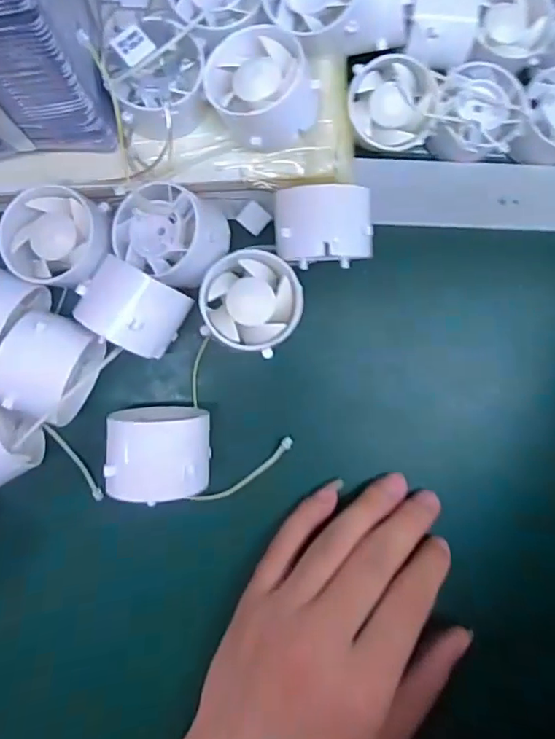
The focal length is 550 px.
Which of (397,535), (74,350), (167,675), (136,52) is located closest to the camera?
(136,52)

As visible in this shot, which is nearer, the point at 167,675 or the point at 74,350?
the point at 74,350

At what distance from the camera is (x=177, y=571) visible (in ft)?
1.373

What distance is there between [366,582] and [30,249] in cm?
23.2

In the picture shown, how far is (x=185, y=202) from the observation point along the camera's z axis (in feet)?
0.852

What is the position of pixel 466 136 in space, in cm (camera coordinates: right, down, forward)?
(10.5, -13.2, 28.6)

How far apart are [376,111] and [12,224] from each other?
0.663 feet

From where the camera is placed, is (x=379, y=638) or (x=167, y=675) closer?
(x=379, y=638)

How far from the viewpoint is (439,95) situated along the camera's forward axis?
279mm

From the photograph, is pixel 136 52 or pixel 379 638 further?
pixel 379 638

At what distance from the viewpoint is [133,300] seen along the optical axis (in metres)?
0.258

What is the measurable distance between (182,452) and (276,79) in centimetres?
18.9

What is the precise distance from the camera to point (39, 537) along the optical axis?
1.148 ft

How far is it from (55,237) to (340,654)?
0.234 m

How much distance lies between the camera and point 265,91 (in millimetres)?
244

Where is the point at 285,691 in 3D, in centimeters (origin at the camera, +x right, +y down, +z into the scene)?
(0.3, 13.4, 27.2)

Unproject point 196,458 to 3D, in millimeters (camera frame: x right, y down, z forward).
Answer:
(-41, 40, 289)

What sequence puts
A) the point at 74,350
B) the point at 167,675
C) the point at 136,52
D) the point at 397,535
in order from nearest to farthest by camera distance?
the point at 136,52, the point at 74,350, the point at 397,535, the point at 167,675

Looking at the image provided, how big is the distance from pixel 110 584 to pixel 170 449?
148 millimetres

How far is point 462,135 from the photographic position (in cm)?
28.6

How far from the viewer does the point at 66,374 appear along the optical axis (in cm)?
26.3

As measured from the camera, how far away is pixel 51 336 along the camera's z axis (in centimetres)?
26.3

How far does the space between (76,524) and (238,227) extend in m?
0.212
